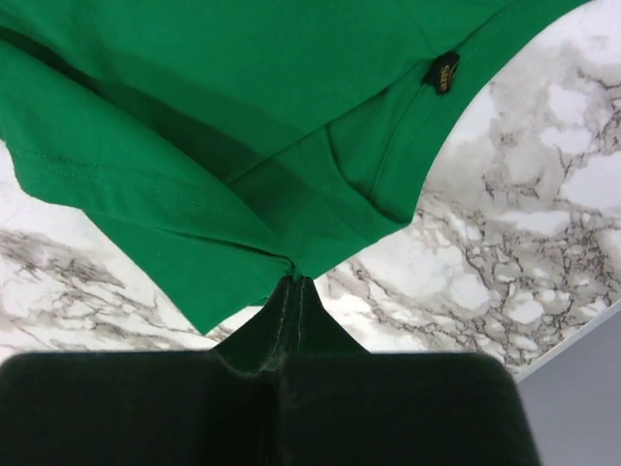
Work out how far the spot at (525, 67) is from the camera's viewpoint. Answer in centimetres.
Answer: 18.2 cm.
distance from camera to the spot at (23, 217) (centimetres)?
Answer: 24.5 cm.
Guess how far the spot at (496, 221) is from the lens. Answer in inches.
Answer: 8.9 in.
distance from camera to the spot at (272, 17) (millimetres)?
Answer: 173 mm.
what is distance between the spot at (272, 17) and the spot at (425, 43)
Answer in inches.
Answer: 2.8 in.
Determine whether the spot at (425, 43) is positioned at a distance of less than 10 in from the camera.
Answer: Yes.
